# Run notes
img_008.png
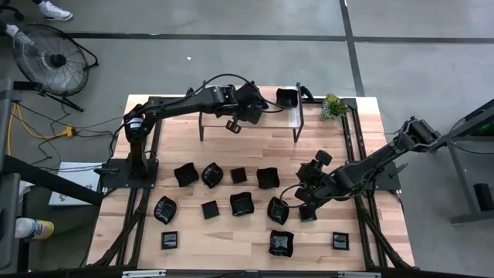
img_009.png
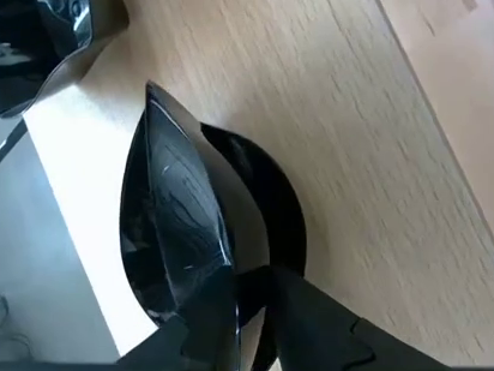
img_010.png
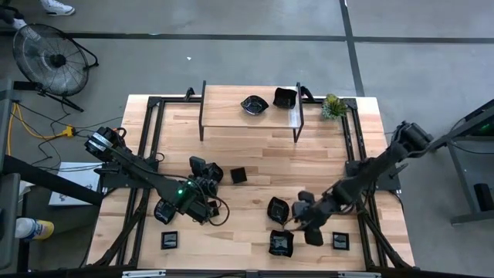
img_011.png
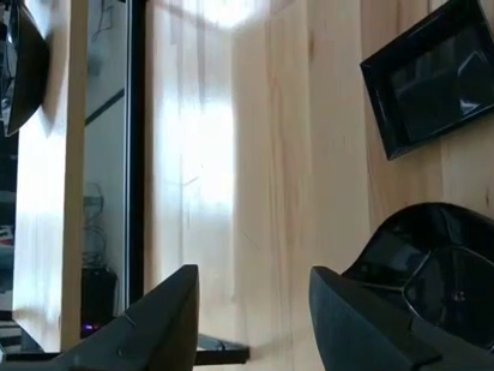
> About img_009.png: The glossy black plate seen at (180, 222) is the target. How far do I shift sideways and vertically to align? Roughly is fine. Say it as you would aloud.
Two centimetres left; two centimetres up.
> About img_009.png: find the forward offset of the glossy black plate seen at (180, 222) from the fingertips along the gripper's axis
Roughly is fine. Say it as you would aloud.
One centimetre.
